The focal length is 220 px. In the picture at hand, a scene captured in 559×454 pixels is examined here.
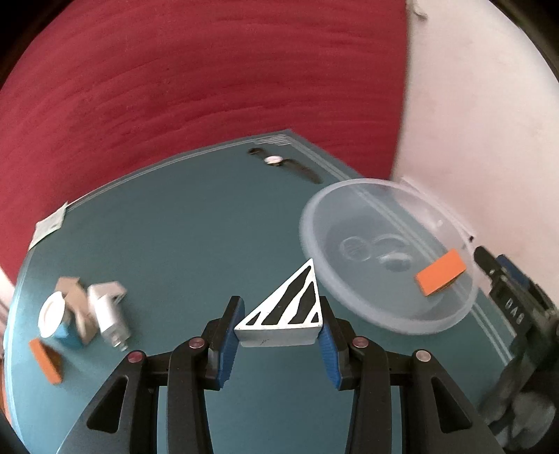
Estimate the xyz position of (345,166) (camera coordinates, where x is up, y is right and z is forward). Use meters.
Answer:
(0.154, 0.121, 0.381)

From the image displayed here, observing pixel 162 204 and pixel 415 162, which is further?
pixel 415 162

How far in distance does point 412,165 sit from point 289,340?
90.5 cm

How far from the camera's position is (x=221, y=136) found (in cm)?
47.4

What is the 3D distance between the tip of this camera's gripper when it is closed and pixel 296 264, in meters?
0.101

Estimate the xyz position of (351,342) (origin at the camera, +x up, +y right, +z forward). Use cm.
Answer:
(-3.8, 2.8, 7.6)

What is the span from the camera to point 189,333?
0.574 ft

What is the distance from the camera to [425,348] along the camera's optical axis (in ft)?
0.521

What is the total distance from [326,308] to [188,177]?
0.367 m

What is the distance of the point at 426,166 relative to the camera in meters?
0.665

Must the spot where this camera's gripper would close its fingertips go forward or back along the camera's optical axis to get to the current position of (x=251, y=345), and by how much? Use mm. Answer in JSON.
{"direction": "back", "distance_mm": 34}

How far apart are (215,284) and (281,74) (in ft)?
1.689

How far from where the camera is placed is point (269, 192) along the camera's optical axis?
32.1 centimetres

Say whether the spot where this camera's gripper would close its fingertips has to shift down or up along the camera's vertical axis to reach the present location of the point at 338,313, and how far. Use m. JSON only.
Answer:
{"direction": "down", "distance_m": 0.028}

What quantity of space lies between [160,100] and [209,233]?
0.374 metres

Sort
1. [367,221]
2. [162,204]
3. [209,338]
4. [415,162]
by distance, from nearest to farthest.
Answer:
[209,338] < [367,221] < [162,204] < [415,162]

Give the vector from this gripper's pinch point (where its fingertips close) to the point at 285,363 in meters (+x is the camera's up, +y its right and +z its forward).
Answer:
(-0.062, 0.003, 0.029)

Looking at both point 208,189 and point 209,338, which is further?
point 208,189

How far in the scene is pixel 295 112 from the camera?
0.502 metres

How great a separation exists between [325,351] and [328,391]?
97 millimetres

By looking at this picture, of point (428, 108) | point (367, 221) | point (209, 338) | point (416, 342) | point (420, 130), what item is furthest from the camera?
point (420, 130)

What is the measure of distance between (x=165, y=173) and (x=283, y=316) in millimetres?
423

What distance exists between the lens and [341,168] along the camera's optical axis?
375 millimetres

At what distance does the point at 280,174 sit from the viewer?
1.173 ft

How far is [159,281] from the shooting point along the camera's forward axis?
213 millimetres

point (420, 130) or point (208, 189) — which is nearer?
point (208, 189)

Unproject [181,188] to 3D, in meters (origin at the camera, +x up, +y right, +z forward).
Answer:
(0.102, -0.177, 0.341)
